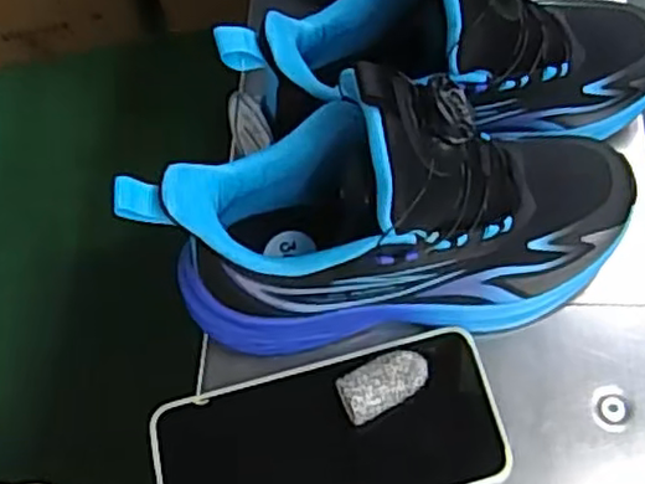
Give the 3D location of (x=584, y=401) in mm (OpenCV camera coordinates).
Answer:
(129, 78, 388)

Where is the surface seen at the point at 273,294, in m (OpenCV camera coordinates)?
(-0.021, 0.023, 0.354)

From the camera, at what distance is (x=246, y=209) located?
1.290 feet

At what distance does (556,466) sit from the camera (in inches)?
14.75

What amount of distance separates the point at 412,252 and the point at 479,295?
0.211 ft

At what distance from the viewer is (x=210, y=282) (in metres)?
0.38

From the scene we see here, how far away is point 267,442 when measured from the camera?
0.38m

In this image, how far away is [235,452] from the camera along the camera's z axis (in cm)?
38.4

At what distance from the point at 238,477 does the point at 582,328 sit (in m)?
0.18

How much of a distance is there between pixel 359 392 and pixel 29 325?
0.83 meters

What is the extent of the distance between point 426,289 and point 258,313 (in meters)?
0.08

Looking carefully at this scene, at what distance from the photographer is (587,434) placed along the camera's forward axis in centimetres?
38.1

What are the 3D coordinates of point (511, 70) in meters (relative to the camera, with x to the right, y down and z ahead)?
(0.089, -0.080, 0.366)

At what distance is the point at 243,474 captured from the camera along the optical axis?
0.38 meters

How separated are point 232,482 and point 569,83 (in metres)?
0.25

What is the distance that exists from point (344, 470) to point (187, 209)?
14.2 cm

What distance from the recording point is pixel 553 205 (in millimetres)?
371

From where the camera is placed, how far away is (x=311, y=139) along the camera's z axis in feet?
1.17
